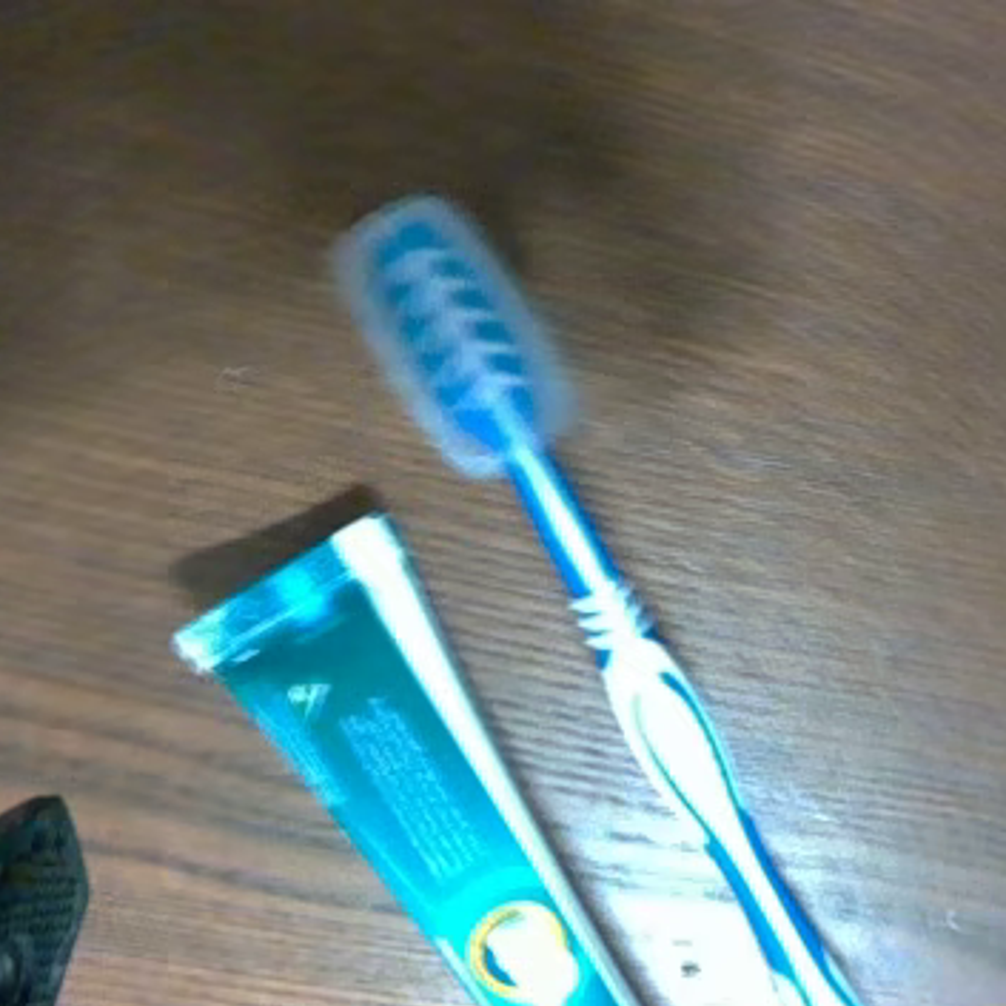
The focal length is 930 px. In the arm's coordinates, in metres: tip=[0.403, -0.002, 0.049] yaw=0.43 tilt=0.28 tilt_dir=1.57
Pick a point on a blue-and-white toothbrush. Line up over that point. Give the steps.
Blue-and-white toothbrush: at (454, 332)
Going straight down, the gripper lands at: (484, 663)
Error right in the image: about -0.005 m
Error up in the image: about 0.053 m
Image right, in the arm's axes = (cos(yaw), sin(yaw)) = (cos(0.43), sin(0.43)) = (0.909, 0.417)
Image up, in the arm's axes = (-sin(yaw), cos(yaw)) = (-0.417, 0.909)
Move = error right * image right + error up * image up = -0.005 * (0.909, 0.417) + 0.053 * (-0.417, 0.909) = (-0.027, 0.046) m
Goal = tip + move = (0.403, -0.002) + (-0.027, 0.046) = (0.376, 0.044) m
Distance to move = sqrt((-0.027)^2 + 0.046^2) = 0.053 m
Lined up before the move (within 0.02 m)? 0.053 >= 0.02, so no
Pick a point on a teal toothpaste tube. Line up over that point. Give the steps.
Teal toothpaste tube: at (320, 645)
Going straight down, the gripper lands at: (484, 663)
Error right in the image: about -0.024 m
Error up in the image: about 0.007 m
Image right, in the arm's axes = (cos(yaw), sin(yaw)) = (cos(0.43), sin(0.43)) = (0.909, 0.417)
Image up, in the arm's axes = (-sin(yaw), cos(yaw)) = (-0.417, 0.909)
Move = error right * image right + error up * image up = -0.024 * (0.909, 0.417) + 0.007 * (-0.417, 0.909) = (-0.025, -0.004) m
Goal = tip + move = (0.403, -0.002) + (-0.025, -0.004) = (0.378, -0.006) m
Distance to move = sqrt((-0.025)^2 + (-0.004)^2) = 0.025 m
Lined up before the move (within 0.02 m)? 0.025 >= 0.02, so no
